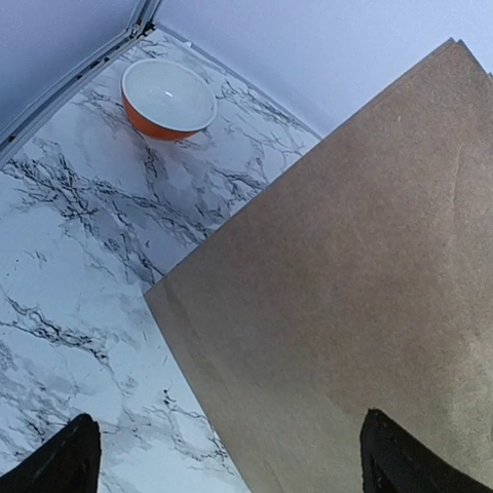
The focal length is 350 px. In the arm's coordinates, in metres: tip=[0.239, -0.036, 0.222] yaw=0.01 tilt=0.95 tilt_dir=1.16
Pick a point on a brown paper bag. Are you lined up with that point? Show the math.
Brown paper bag: at (384, 287)
Going straight down, the gripper lands at: (104, 402)
Gap right in the picture ≈ 0.064 m
Gap up in the picture ≈ 0.050 m
Picture right, in the arm's axes = (cos(yaw), sin(yaw)) = (cos(0.01), sin(0.01)) = (1.000, 0.010)
Picture up, in the arm's axes = (-sin(yaw), cos(yaw)) = (-0.010, 1.000)
Move = gap right · picture right + gap up · picture up = 0.064 · (1.000, 0.010) + 0.050 · (-0.010, 1.000) = (0.064, 0.051) m
Goal = tip + move = (0.239, -0.036) + (0.064, 0.051) = (0.303, 0.015) m
Length of the move = √(0.064² + 0.051²) = 0.082 m
Lined up (within 0.02 m)? 0.082 ≥ 0.02, so no
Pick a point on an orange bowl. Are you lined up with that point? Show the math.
Orange bowl: at (168, 100)
Going straight down, the gripper lands at: (104, 402)
Gap right in the picture ≈ 0.030 m
Gap up in the picture ≈ 0.347 m
Picture right, in the arm's axes = (cos(yaw), sin(yaw)) = (cos(0.01), sin(0.01)) = (1.000, 0.010)
Picture up, in the arm's axes = (-sin(yaw), cos(yaw)) = (-0.010, 1.000)
Move = gap right · picture right + gap up · picture up = 0.030 · (1.000, 0.010) + 0.347 · (-0.010, 1.000) = (0.027, 0.347) m
Goal = tip + move = (0.239, -0.036) + (0.027, 0.347) = (0.266, 0.311) m
Length of the move = √(0.027² + 0.347²) = 0.348 m
Lined up (within 0.02 m)? 0.348 ≥ 0.02, so no
